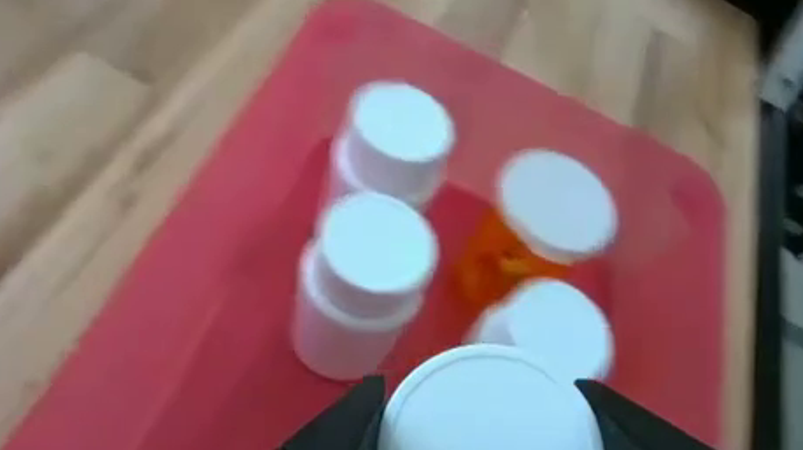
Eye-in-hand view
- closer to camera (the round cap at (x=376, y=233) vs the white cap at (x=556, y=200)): The round cap.
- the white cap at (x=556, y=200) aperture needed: 47 mm.
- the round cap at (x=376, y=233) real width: 35 mm.
